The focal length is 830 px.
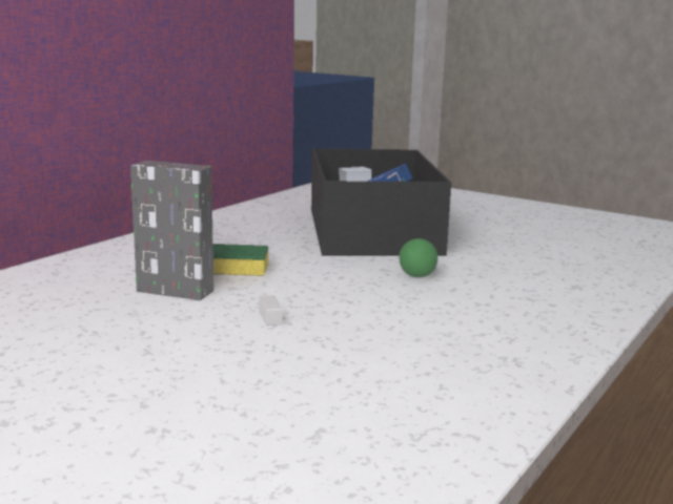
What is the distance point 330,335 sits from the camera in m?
0.996

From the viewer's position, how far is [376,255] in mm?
1315

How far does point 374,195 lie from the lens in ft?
4.221

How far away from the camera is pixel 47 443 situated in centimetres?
73.8

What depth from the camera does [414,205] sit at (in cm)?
129.6

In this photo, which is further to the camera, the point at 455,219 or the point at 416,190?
the point at 455,219

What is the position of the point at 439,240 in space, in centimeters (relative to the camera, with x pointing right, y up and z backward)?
(16.2, 1.7, -131.7)

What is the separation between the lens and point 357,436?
0.766 meters

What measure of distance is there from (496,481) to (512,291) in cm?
50.3

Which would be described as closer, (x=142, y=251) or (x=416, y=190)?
(x=142, y=251)

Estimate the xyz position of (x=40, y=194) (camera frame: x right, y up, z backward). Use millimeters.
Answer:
(-513, 99, -1440)

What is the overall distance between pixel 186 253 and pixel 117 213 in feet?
1.857

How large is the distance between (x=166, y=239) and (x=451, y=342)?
15.47 inches

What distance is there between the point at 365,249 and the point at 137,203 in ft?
1.259

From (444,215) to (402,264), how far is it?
14.8 centimetres

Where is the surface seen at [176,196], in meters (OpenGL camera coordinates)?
(-0.206, 0.071, -1.067)

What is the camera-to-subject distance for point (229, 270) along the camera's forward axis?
1202 millimetres

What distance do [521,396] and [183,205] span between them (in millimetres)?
487

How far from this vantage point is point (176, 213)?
1.073 meters

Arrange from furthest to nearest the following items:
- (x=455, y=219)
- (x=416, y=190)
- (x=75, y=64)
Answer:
(x=455, y=219), (x=75, y=64), (x=416, y=190)

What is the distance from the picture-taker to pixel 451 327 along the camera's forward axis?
1.033 meters

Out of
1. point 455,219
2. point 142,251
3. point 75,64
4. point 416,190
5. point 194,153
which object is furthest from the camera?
point 194,153
